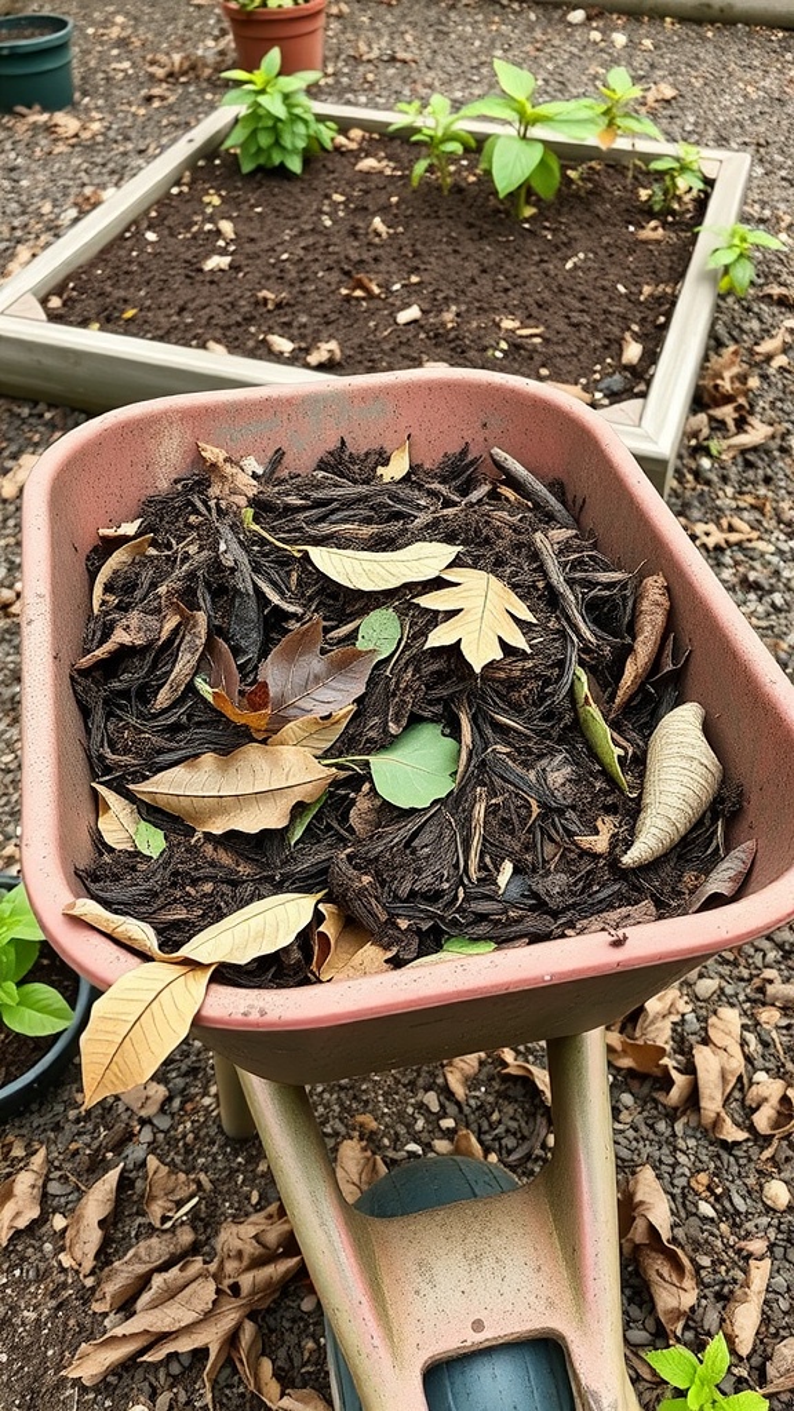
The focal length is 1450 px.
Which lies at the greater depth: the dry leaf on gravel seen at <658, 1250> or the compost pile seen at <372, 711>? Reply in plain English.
The dry leaf on gravel.
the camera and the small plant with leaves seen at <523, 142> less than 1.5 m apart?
no
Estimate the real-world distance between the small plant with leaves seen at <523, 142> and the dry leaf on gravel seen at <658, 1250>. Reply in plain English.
~1.70 m
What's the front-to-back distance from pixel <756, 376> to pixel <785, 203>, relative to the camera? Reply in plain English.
0.50 m, approximately.
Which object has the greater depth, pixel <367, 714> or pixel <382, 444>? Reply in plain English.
Pixel <382, 444>, it's more distant.
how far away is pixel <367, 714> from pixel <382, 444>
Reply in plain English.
Looks like 0.33 m.
